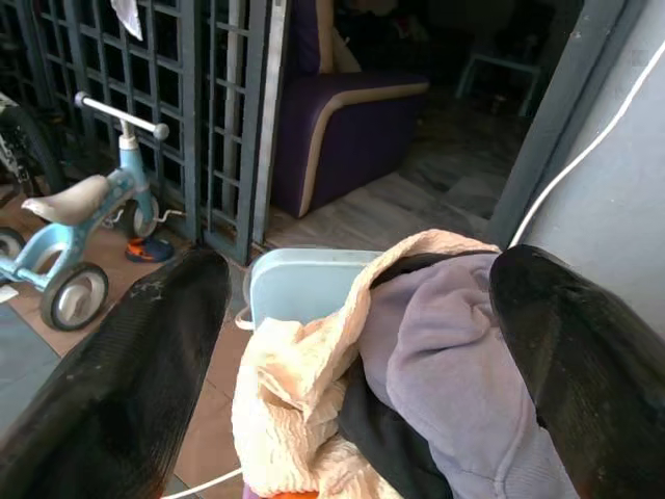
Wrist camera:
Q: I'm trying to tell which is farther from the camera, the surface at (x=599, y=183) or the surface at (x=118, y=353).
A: the surface at (x=599, y=183)
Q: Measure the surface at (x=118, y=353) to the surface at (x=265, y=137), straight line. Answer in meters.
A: about 1.227 m
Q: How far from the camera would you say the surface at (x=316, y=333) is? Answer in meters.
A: about 0.287 m
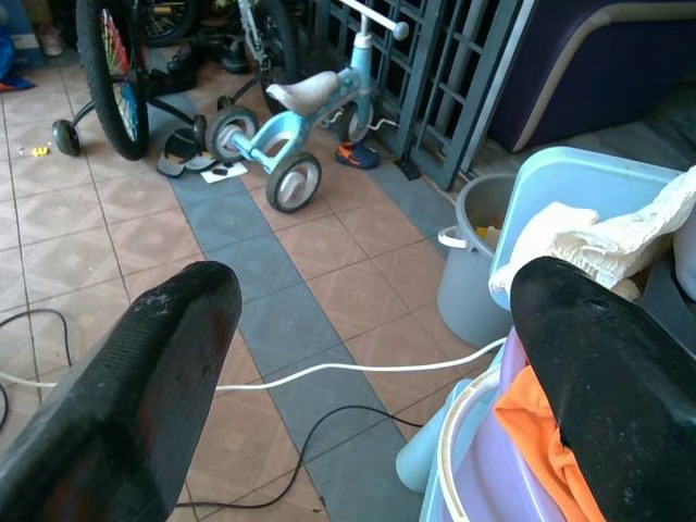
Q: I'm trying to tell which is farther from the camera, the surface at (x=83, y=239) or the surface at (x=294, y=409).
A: the surface at (x=83, y=239)
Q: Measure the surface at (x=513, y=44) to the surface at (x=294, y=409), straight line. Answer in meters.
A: about 1.049 m
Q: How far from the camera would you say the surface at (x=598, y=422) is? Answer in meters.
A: about 0.071 m
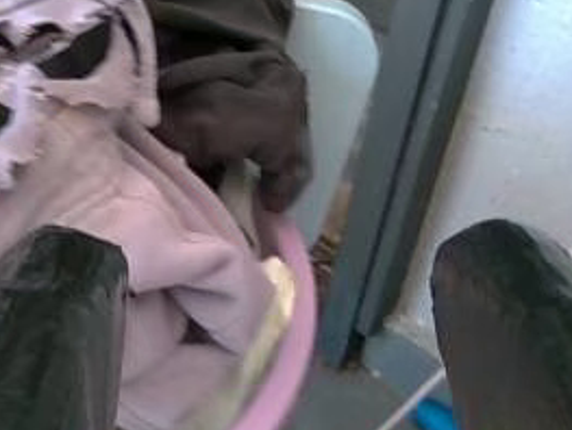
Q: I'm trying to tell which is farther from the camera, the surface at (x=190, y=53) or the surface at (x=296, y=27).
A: the surface at (x=296, y=27)
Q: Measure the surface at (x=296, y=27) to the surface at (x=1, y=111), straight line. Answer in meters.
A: about 0.272 m
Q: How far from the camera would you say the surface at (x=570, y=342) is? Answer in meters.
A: about 0.075 m
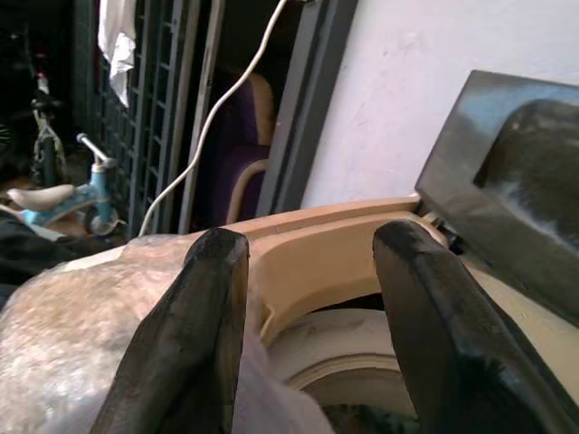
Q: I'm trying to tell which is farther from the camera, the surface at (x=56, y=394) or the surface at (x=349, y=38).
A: the surface at (x=349, y=38)
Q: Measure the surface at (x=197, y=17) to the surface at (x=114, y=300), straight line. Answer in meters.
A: about 0.918 m
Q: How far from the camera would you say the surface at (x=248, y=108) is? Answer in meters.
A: about 1.097 m
